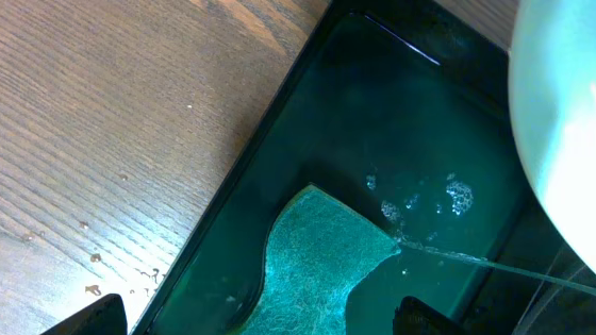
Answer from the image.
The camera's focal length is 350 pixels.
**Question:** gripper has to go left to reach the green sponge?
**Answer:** no

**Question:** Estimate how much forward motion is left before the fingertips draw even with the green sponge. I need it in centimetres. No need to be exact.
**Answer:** Approx. 9 centimetres.

